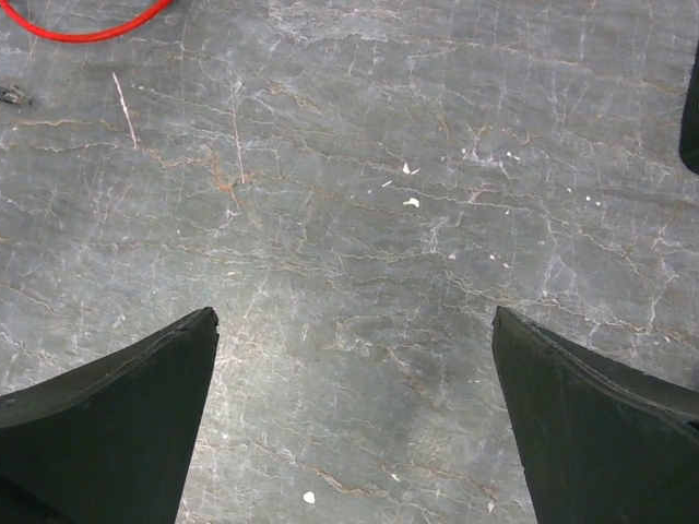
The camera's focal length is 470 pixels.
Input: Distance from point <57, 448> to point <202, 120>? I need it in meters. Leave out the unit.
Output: 0.318
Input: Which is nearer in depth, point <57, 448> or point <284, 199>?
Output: point <57, 448>
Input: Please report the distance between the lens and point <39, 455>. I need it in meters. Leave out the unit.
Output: 0.068
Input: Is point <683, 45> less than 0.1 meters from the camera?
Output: No.
